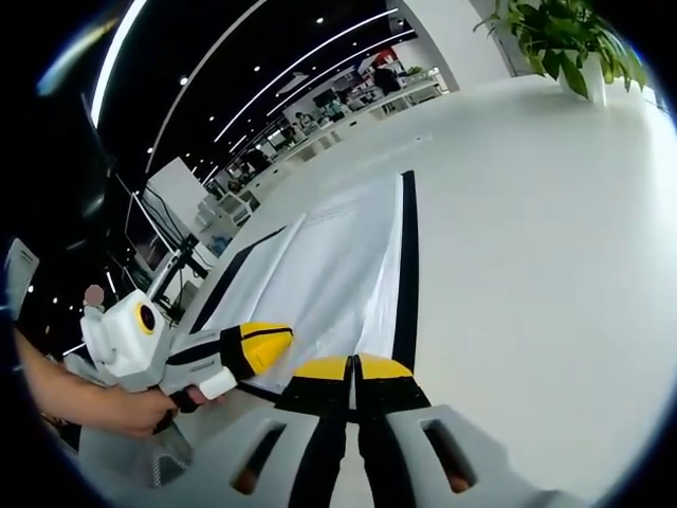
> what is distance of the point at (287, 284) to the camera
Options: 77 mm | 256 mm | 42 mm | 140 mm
256 mm
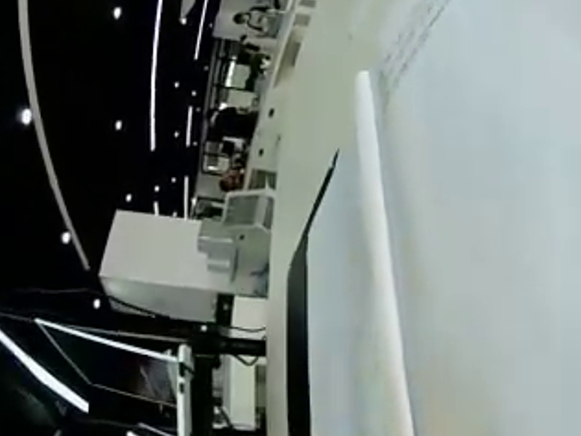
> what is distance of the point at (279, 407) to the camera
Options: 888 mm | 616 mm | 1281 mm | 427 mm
427 mm
